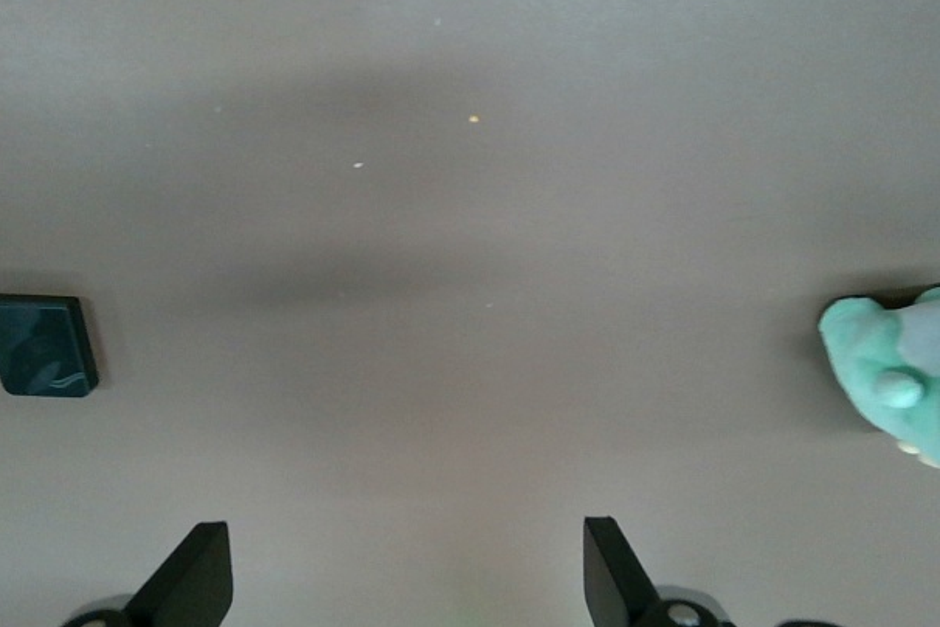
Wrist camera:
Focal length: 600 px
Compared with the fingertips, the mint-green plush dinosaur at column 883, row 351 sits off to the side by 29.1 centimeters right.
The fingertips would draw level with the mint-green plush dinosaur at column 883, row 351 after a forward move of 21.5 centimeters.
